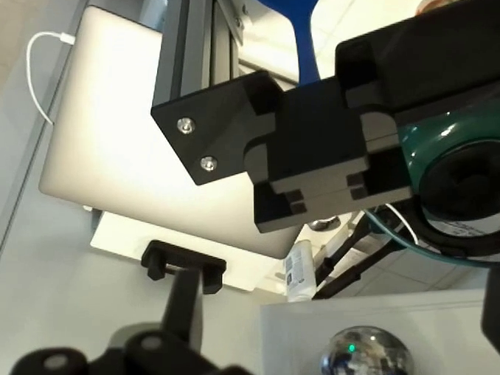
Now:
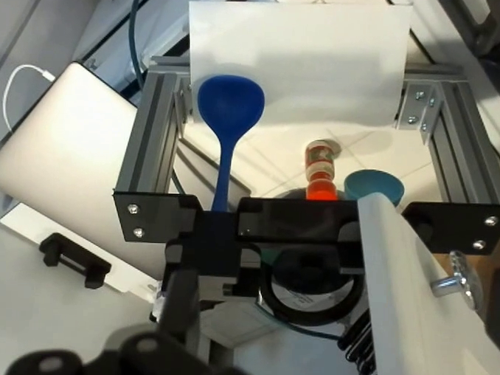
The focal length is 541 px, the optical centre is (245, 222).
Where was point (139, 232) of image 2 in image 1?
[208, 164]
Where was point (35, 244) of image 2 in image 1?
[136, 261]
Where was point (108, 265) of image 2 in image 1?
[222, 262]
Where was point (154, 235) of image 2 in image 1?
[228, 158]
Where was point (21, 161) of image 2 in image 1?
[74, 154]
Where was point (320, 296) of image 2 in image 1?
[495, 218]
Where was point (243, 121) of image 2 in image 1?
out of view
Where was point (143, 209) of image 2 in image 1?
[199, 121]
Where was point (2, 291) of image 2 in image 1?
[112, 320]
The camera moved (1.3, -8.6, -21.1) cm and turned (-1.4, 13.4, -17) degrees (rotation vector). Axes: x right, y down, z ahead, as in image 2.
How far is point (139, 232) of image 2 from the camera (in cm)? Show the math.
Match in image 1: (208, 164)
Lens distortion: small
Without the rotation = (208, 164) rotated by (1.4, -13.4, 17) degrees = (100, 120)
Parallax in y = 120 - 232 = -112 px
Pixels from centre = 120 - 222 = -102 px
Depth = (focal length × move down - pixels from centre × move ahead) / parallax = (541 × (-8.6) - (-102) × (-21.1)) / (-112) = (-4652.6 - 2152.2) / (-112) = -6804.8 / (-112) = 60.8 cm
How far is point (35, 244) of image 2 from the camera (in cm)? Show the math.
Match in image 1: (136, 261)
Lens distortion: small
Without the rotation = (136, 261) rotated by (1.4, -13.4, 17) degrees = (-8, 195)
Parallax in y = 195 - 244 = -49 px
Pixels from centre = 195 - 222 = -27 px
Depth = (focal length × move down - pixels from centre × move ahead) / parallax = (541 × (-8.6) - (-27) × (-21.1)) / (-49) = (-4652.6 - 569.7) / (-49) = -5222.3 / (-49) = 106.6 cm
